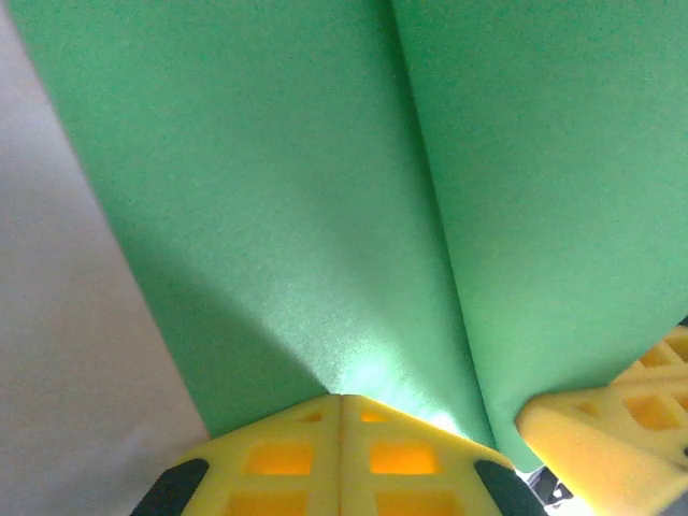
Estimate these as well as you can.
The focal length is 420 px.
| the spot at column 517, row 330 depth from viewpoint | 10.1 centimetres |
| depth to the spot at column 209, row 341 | 6.7 centimetres |
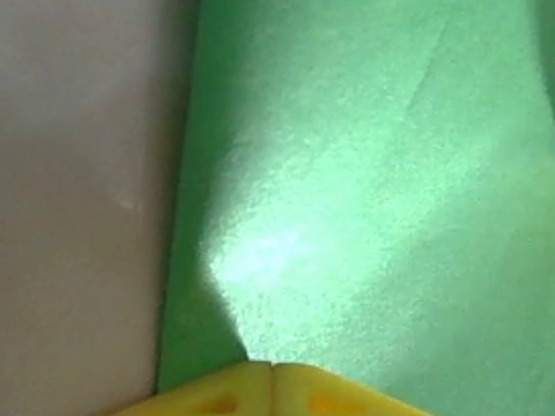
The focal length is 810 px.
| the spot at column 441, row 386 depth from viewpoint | 13.2 centimetres |
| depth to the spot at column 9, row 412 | 7.3 centimetres |
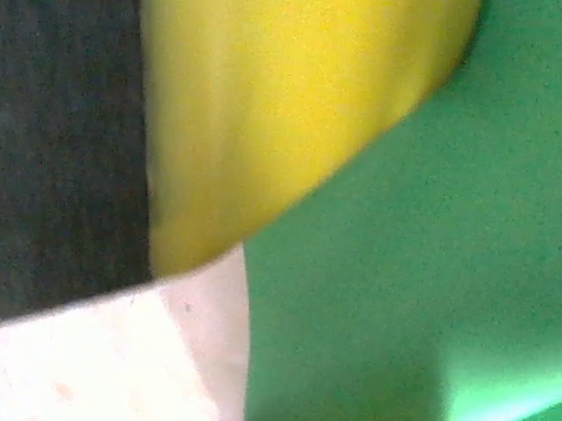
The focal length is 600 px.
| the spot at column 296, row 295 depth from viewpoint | 7.9 centimetres |
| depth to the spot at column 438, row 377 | 6.8 centimetres |
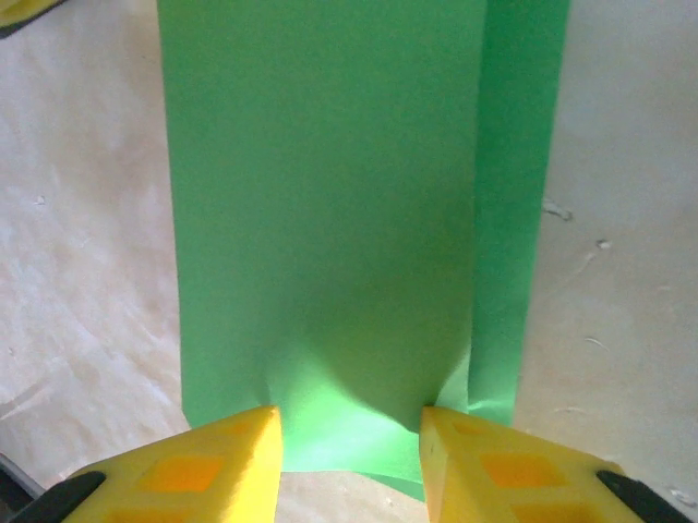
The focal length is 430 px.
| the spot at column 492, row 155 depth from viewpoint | 7.7 centimetres |
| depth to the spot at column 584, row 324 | 7.6 centimetres |
